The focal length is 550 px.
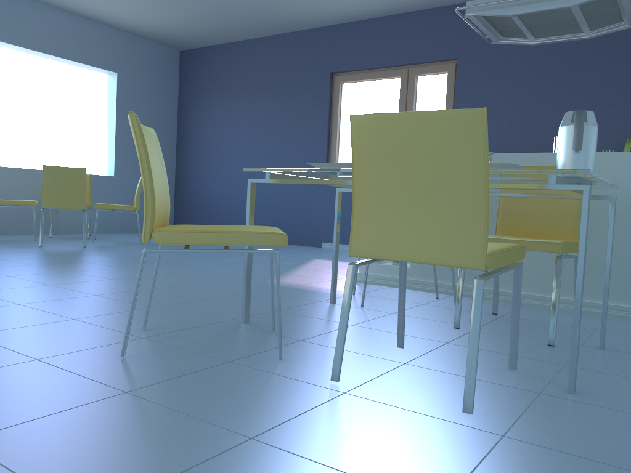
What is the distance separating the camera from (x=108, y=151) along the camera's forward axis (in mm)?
6838

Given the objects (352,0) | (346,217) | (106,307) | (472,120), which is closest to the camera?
(472,120)

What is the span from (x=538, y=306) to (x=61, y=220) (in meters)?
5.34

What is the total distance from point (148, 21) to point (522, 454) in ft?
21.1

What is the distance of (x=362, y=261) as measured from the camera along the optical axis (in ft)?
4.93

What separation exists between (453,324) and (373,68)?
426cm

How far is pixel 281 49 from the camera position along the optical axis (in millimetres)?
6515

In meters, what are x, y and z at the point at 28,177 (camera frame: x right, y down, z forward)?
(-3.10, -0.64, 5.90)

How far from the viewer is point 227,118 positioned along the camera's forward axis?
702 cm

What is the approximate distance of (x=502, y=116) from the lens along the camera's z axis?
5077mm

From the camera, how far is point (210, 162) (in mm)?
7198

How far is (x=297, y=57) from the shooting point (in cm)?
638

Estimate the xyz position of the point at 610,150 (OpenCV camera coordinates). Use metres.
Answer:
(2.41, -0.70, 4.46)

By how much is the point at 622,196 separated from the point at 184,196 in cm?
587

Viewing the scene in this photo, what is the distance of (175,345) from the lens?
173cm

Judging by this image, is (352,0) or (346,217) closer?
(352,0)

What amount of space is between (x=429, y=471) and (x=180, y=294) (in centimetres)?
191

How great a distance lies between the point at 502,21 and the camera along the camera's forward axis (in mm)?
3158

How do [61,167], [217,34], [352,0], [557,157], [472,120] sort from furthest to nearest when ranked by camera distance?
[217,34]
[352,0]
[61,167]
[557,157]
[472,120]

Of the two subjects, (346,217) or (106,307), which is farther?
(346,217)

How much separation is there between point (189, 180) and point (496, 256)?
6.50 m

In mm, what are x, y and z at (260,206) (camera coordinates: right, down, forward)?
(-671, -368, 6727)

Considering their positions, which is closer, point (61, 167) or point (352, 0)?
point (61, 167)
